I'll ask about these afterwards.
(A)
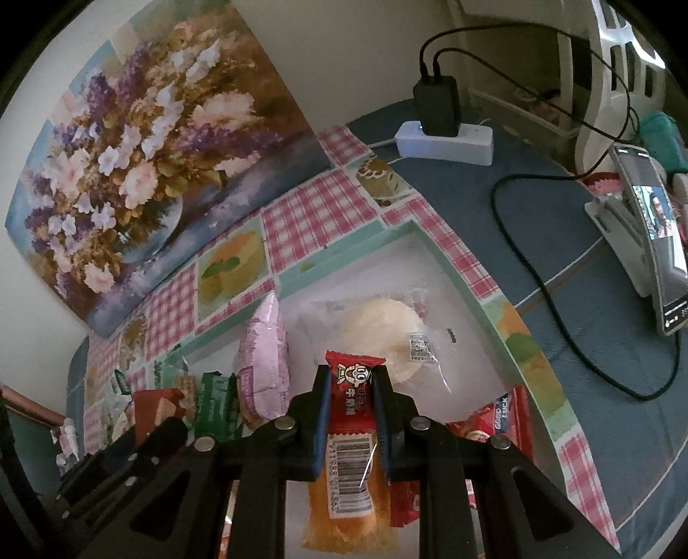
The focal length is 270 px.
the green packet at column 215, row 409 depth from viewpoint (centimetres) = 18.5
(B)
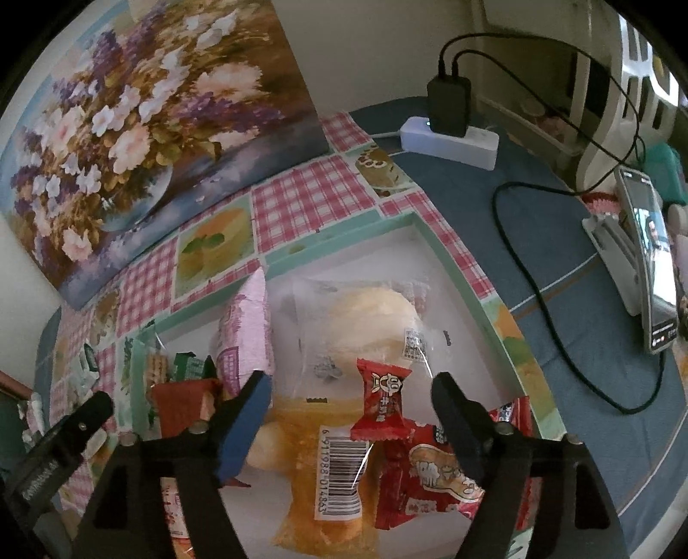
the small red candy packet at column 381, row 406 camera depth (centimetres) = 11.9
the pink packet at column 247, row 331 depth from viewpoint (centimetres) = 15.7
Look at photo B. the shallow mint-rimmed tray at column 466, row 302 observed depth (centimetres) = 16.2
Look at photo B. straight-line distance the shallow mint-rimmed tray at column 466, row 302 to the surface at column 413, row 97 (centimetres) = 41.1
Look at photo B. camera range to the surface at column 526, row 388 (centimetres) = 14.2
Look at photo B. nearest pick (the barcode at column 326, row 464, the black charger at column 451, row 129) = barcode
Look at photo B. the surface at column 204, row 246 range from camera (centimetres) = 27.5
